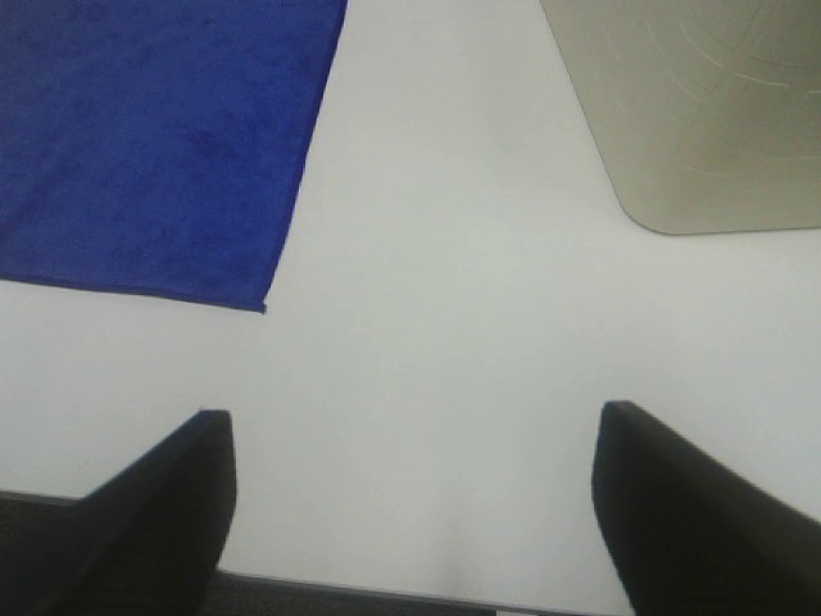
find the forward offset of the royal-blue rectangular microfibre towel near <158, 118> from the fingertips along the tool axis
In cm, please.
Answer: 37.4 cm.
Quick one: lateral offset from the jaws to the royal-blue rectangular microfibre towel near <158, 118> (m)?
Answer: 0.172 m to the left.
